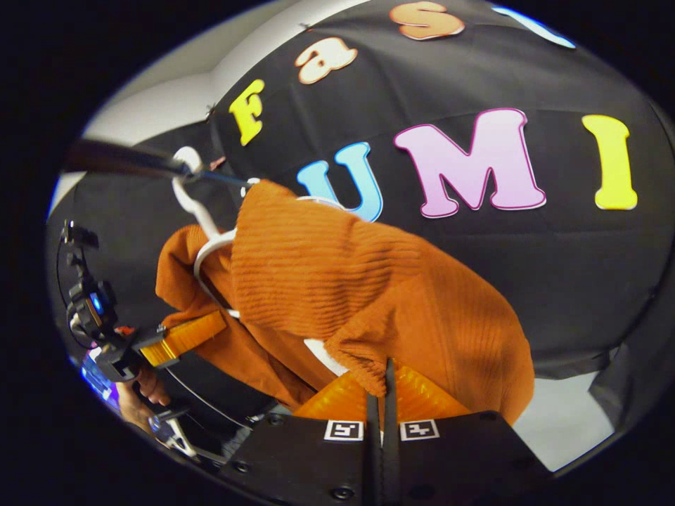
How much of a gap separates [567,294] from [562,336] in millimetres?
300

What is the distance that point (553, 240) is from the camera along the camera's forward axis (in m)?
0.40

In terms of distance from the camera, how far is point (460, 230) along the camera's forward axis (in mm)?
581

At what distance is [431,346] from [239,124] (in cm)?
119.0

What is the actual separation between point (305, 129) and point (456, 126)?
1.678 feet

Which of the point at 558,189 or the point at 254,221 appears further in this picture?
the point at 558,189

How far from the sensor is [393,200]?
678mm

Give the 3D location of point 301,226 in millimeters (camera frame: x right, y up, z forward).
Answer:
(-18, 14, 107)

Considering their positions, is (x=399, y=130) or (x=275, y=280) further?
(x=399, y=130)

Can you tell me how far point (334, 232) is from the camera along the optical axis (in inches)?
4.16

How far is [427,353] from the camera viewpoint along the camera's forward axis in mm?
104

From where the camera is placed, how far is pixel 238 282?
106mm

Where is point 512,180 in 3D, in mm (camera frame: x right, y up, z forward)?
(428, 217, 413)

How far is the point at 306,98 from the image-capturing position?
24.26 inches

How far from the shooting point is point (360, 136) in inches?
24.12

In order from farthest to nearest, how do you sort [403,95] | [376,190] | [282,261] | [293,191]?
[293,191]
[376,190]
[403,95]
[282,261]

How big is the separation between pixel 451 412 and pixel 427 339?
0.05 m

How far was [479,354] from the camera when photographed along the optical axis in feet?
0.33

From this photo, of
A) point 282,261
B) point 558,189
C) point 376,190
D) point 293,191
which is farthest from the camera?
point 293,191

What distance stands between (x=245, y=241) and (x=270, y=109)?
0.92 metres

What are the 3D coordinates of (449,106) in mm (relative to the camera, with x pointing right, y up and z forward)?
(262, 439, 409)

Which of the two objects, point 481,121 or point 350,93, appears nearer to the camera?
point 481,121

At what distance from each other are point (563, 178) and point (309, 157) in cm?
80.7
